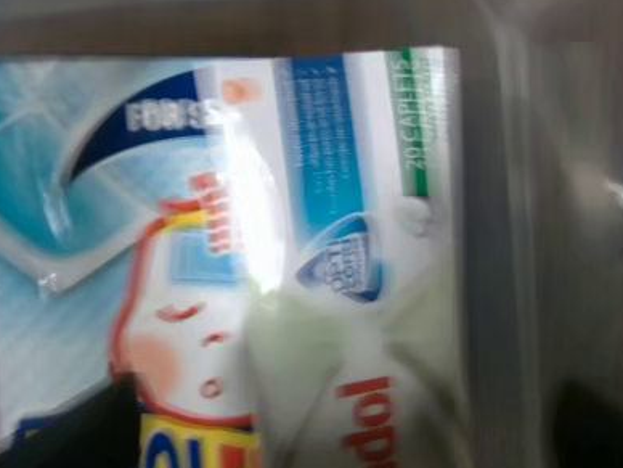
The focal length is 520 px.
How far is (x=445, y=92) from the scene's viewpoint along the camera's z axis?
0.11m

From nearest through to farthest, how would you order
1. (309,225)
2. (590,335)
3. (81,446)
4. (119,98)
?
(81,446) → (309,225) → (119,98) → (590,335)

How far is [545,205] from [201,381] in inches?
4.87

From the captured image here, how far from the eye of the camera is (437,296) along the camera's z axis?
10.7 centimetres

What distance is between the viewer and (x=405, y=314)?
10.6 centimetres

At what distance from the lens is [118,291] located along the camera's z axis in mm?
128

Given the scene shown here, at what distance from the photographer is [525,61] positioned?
0.17 m

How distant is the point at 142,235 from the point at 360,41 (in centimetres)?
8.7

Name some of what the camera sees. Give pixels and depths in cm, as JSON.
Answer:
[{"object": "blue-and-white box", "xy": [101, 245], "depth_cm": 12.7}]

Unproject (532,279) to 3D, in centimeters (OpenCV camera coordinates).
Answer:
(7.6, 1.6, 17.5)

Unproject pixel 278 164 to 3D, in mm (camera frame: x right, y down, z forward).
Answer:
(-6, -13, 102)

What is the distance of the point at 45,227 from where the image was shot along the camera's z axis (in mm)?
124

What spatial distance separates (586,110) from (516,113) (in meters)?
0.03

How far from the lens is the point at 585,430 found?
0.250 ft

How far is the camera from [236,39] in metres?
0.15

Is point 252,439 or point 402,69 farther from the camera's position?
point 252,439
